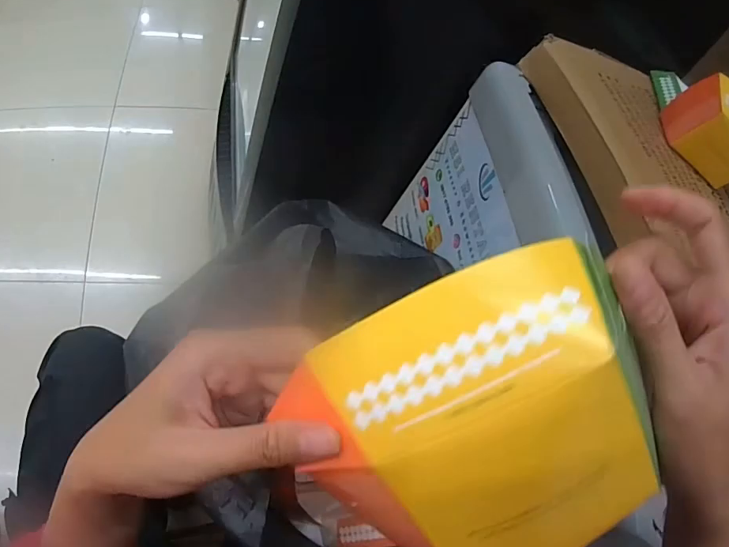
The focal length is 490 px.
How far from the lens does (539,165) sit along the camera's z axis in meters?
0.441

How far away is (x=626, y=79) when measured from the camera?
490 mm

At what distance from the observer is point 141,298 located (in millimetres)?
1065

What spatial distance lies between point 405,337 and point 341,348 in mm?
25

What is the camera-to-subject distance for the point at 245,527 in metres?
0.276

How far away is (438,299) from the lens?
6.28 inches

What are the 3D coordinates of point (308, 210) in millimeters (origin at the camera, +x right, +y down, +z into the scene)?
(-63, -73, 561)

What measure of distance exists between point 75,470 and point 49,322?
3.178ft

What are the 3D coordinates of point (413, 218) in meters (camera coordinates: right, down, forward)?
(0.067, -0.074, 0.662)

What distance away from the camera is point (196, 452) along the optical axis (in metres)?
0.167

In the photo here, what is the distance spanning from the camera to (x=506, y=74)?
1.604 feet

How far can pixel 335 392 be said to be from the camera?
0.559 feet

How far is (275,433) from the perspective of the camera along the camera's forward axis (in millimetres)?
168

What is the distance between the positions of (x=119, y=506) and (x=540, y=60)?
53.7 cm

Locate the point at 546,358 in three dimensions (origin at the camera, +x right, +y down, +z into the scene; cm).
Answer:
(5.4, 2.4, 13.5)
